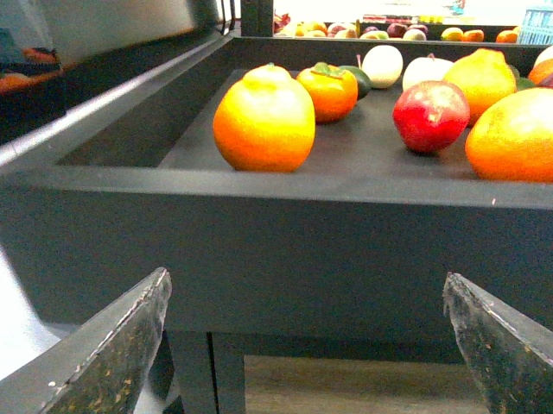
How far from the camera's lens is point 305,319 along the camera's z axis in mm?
187

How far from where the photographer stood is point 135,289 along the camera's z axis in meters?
0.086

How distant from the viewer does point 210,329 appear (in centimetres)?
19.3

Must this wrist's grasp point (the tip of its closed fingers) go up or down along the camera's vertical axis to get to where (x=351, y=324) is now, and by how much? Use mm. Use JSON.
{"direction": "down", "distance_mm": 41}

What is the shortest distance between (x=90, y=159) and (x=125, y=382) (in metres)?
0.165

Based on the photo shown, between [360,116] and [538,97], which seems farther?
[360,116]

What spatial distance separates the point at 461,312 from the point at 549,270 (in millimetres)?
109

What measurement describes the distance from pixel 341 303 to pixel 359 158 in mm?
211

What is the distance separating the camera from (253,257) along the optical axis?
169 mm

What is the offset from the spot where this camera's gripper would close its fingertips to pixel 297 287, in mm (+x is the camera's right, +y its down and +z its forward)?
(2, 18, 75)

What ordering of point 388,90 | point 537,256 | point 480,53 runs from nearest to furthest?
point 537,256, point 480,53, point 388,90

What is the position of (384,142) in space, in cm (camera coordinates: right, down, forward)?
(12.7, -7.9, 40.3)

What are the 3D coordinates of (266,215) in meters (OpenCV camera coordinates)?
(-0.004, 0.002, 0.159)

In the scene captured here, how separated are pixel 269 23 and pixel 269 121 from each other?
2.097ft

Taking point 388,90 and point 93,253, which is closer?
point 93,253

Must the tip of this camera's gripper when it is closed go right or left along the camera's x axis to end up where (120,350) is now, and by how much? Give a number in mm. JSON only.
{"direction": "left", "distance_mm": 43}

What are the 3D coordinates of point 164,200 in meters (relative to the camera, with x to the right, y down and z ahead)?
(-0.050, -0.005, 0.155)

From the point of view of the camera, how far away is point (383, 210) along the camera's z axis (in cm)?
15.6

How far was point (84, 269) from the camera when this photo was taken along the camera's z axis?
172mm

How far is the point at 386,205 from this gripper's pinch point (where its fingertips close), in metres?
0.071

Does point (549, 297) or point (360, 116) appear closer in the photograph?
point (549, 297)

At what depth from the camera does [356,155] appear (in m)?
0.365

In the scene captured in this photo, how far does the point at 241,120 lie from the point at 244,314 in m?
0.144

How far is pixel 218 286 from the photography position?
178 mm

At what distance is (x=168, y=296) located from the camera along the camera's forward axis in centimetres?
10.1

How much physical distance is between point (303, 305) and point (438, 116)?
0.836 feet

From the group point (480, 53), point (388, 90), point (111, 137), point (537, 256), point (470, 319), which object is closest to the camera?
point (470, 319)
